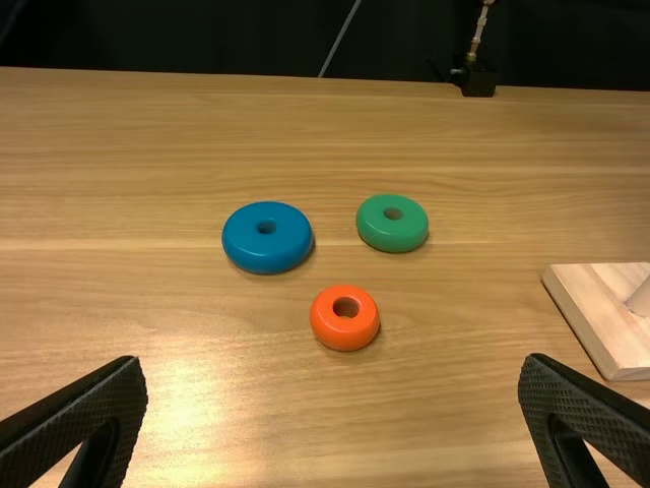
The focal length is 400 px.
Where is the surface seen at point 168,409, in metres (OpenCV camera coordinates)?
(-0.085, 0.089, 0.209)

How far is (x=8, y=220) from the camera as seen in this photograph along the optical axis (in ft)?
1.01

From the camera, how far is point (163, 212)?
328mm

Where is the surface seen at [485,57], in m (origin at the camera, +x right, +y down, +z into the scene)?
(0.268, -0.315, 0.671)

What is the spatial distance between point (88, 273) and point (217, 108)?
277mm

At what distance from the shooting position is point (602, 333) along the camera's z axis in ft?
0.79

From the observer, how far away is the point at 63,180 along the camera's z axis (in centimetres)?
35.2

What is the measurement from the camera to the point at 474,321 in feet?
0.88

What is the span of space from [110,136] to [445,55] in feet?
1.74

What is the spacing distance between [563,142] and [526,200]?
0.16 m

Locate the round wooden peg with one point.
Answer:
(640, 297)

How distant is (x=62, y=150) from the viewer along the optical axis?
15.25 inches

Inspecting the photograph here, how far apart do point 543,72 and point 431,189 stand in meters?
0.49

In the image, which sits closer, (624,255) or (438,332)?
(438,332)

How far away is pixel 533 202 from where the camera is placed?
37.6cm

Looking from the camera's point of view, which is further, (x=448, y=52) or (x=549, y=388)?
(x=448, y=52)

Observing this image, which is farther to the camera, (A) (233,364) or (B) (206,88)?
(B) (206,88)

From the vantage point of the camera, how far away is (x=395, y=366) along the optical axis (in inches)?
9.36
